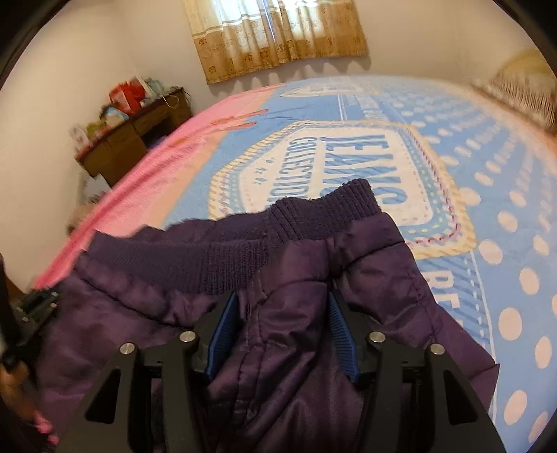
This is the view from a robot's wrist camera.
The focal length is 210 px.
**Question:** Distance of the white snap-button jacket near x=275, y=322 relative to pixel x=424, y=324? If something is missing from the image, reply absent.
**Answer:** absent

